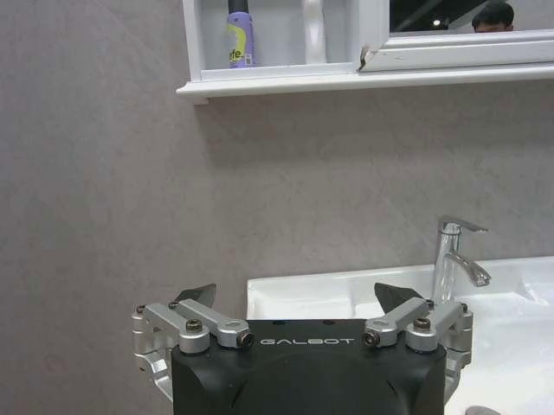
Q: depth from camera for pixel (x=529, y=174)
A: Around 714 millimeters
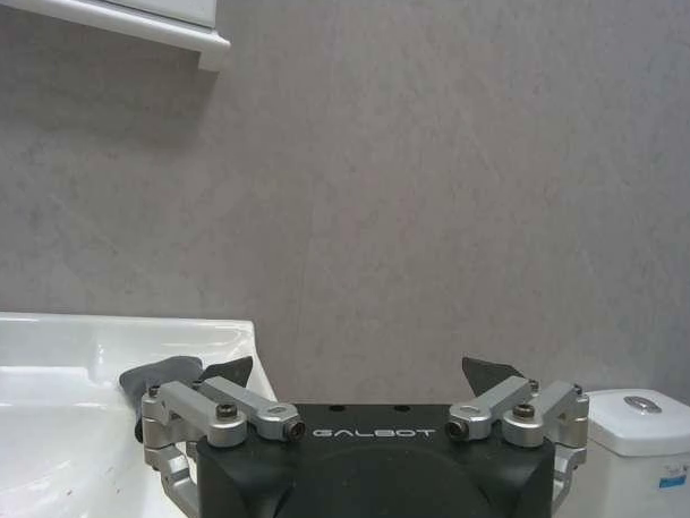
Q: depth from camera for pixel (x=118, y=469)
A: Around 487 millimeters
